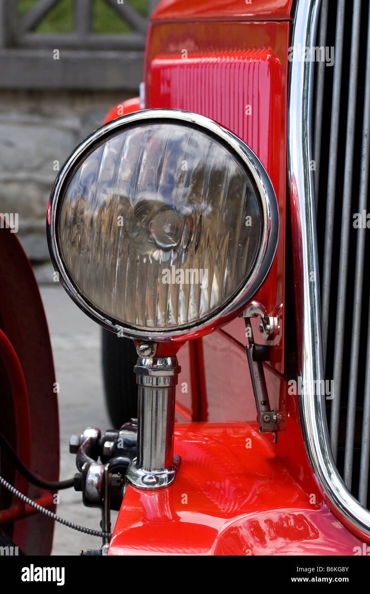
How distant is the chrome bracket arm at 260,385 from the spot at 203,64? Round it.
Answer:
~0.42m
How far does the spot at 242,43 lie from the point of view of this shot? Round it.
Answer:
~1.14m
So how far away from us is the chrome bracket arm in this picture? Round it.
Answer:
~1.04m
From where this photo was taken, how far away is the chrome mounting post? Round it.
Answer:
~0.96m
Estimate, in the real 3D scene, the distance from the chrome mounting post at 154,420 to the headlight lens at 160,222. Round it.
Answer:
~0.20m
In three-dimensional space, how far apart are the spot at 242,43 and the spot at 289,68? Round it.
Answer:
~0.11m
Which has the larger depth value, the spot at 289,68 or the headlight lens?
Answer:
The spot at 289,68
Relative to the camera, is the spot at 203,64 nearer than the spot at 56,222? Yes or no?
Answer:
No
